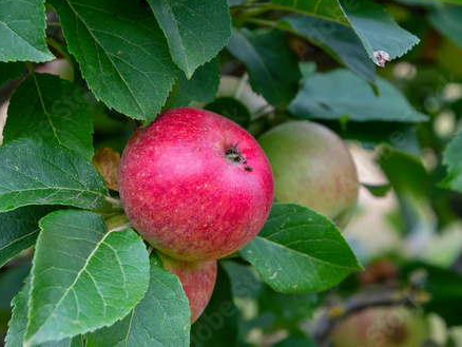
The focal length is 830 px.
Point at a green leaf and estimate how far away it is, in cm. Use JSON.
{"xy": [27, 180], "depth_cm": 36.5}
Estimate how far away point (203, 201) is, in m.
0.364
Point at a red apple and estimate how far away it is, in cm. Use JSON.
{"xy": [195, 185], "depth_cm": 36.4}
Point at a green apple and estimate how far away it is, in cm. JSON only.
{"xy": [312, 169], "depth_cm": 48.9}
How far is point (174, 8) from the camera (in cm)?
38.6
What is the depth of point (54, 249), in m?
0.332
